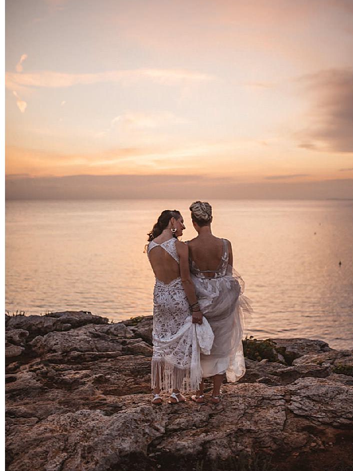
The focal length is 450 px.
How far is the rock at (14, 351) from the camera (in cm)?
877.3
